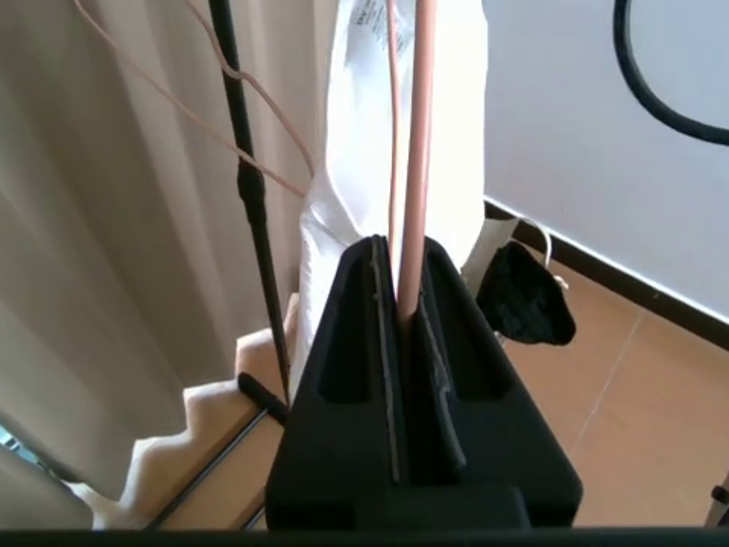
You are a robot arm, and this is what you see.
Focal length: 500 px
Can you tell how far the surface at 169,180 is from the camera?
84.0 cm.
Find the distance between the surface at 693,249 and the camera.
136.9 cm.
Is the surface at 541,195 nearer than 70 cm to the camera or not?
No.
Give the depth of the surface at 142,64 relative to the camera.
70.2 cm.
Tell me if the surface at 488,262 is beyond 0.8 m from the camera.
Yes.
